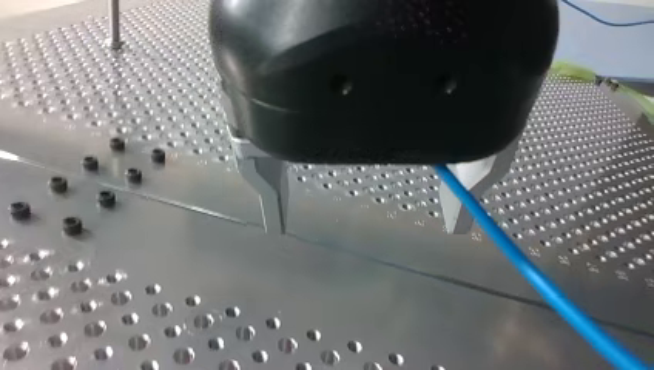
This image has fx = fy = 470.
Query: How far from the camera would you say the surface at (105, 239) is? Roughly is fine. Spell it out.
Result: Twenty-five centimetres.
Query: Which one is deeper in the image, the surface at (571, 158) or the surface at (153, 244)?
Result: The surface at (571, 158).
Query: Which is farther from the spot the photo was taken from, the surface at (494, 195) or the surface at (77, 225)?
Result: The surface at (494, 195).
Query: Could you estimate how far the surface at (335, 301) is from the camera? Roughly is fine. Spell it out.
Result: Twenty-four centimetres.
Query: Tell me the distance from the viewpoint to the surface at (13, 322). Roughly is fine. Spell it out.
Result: Twenty centimetres.
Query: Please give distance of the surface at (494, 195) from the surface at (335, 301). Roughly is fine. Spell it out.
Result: Twenty centimetres.
